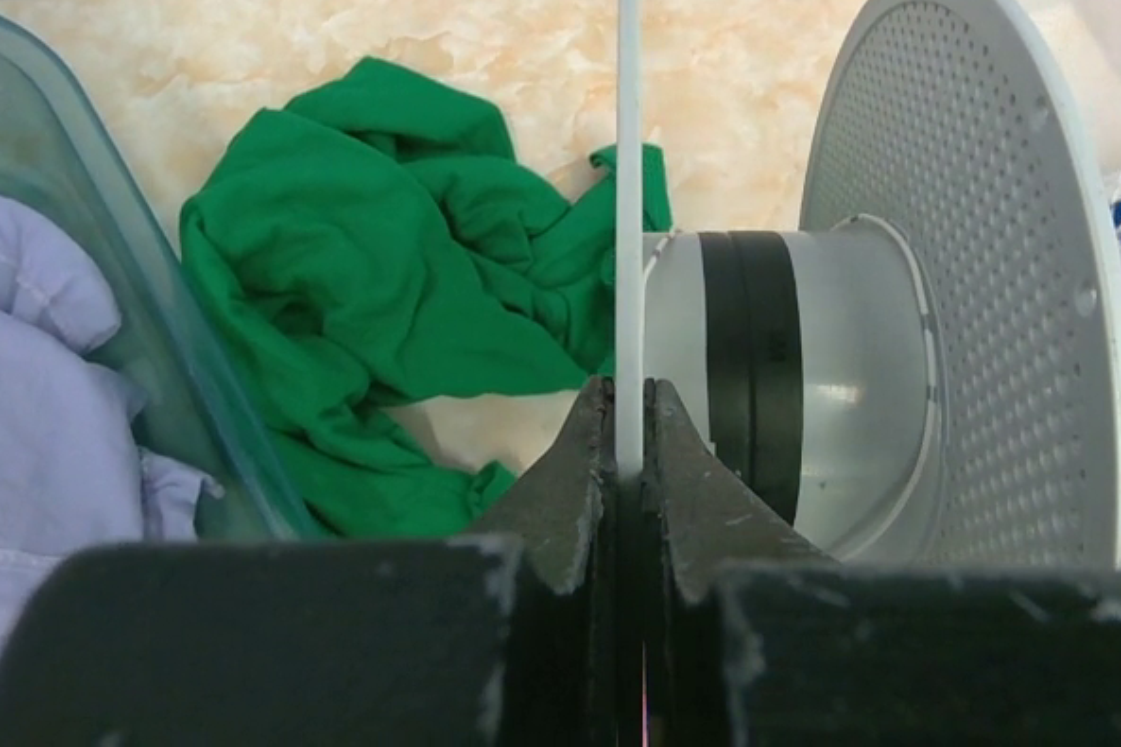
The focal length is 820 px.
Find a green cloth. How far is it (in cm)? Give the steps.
Location: (399, 273)
Opposite edges: (227, 151), (523, 394)
Apparent span = sqrt((523 - 227)**2 + (394 - 151)**2) = 383 px
Physical span ~ 17.2 cm
Distance from the camera = focal length * physical span / apparent span = 820 * 17.2 / 383 = 36.8 cm
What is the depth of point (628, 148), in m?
0.119
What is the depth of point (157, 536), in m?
0.331
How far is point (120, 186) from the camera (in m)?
0.323
